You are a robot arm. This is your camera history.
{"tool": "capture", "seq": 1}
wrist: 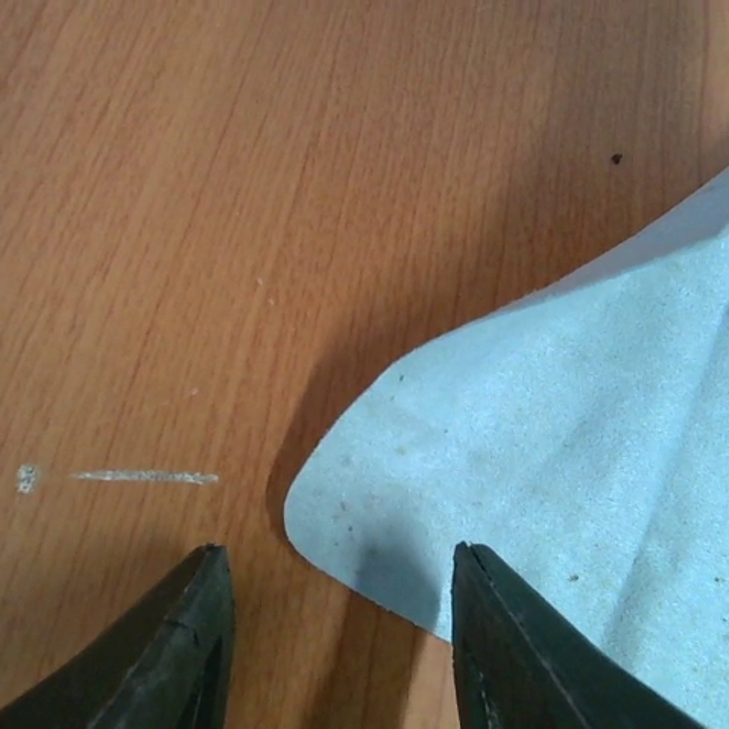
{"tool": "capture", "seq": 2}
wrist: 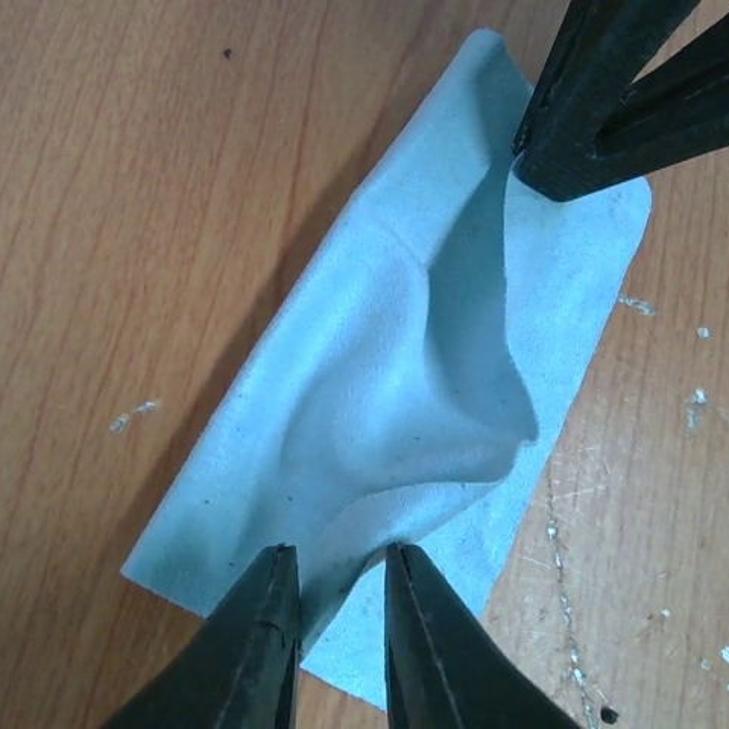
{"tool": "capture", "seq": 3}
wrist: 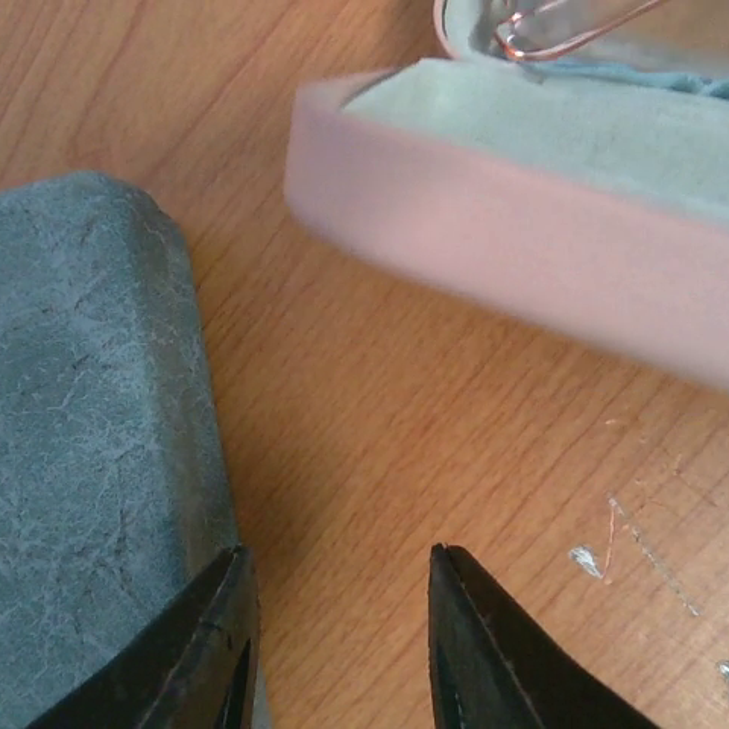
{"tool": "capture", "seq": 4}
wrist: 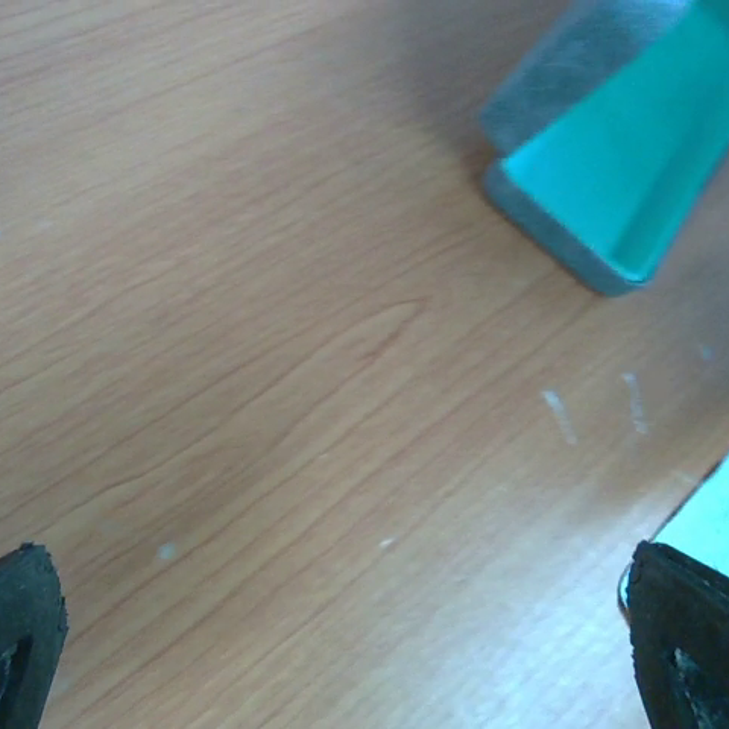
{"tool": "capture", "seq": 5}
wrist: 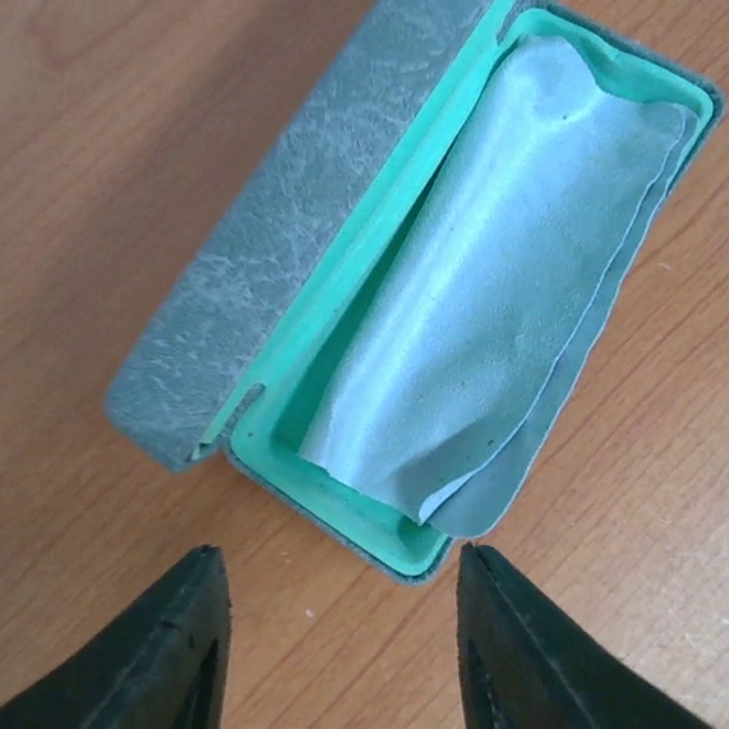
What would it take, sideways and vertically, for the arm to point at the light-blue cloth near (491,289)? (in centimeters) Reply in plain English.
The horizontal and vertical correction to target the light-blue cloth near (491,289) is 4.0 centimetres right and 2.3 centimetres up.

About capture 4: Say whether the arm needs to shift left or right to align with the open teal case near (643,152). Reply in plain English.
To grasp the open teal case near (643,152), the jaws have to slide right.

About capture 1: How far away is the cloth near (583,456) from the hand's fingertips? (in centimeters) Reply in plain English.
The distance from the fingertips to the cloth near (583,456) is 5.2 centimetres.

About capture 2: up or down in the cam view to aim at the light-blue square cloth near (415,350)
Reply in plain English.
Pointing the TCP at the light-blue square cloth near (415,350) means moving it in the image up.

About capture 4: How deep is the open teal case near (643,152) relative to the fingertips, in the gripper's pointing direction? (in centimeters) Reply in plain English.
In the gripper's forward direction, the gap from the tips to the open teal case near (643,152) measures 17.2 centimetres.

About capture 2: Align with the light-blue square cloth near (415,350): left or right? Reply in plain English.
The light-blue square cloth near (415,350) lies to the gripper's right.

